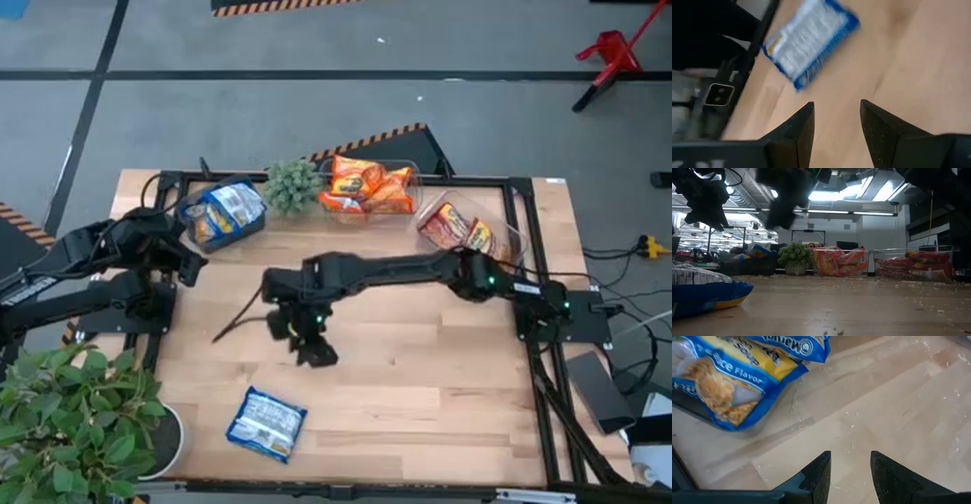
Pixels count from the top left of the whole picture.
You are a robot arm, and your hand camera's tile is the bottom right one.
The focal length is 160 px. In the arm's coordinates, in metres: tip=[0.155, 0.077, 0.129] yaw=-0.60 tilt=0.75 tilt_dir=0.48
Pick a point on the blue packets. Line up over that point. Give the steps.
Blue packets: pixel (738, 371)
Where the gripper would land: (802, 468)
Error right in the image ≈ -0.089 m
Error up in the image ≈ 0.094 m
Image right, in the arm's axes = (cos(yaw), sin(yaw)) = (cos(-0.60), sin(-0.60)) = (0.825, -0.565)
Image up, in the arm's axes = (-sin(yaw), cos(yaw)) = (0.565, 0.825)
Move = error right × image right + error up × image up = -0.089 × (0.825, -0.565) + 0.094 × (0.565, 0.825) = (-0.020, 0.128) m
Goal = tip + move = (0.155, 0.077) + (-0.020, 0.128) = (0.135, 0.205) m
Distance to move = √((-0.020)² + 0.128²) = 0.130 m
Lined up before moving (within 0.02 m)? 0.130 ≥ 0.02, so no
